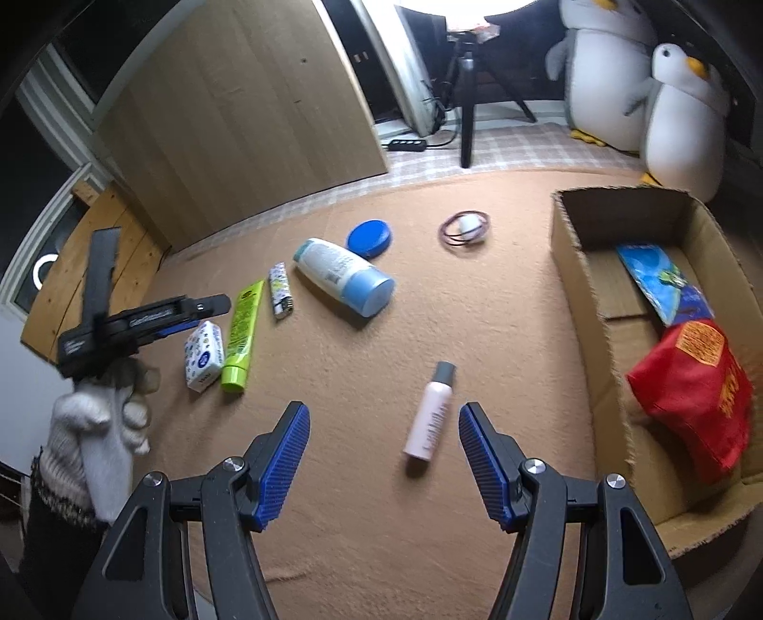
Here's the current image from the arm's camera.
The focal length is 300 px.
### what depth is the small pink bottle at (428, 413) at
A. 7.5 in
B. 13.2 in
A.

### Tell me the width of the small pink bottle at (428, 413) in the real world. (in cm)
2.0 cm.

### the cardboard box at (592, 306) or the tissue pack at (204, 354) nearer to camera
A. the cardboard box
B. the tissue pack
A.

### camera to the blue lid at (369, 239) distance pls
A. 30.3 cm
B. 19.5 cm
A.

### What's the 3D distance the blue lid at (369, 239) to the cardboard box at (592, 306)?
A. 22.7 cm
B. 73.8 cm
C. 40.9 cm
A.

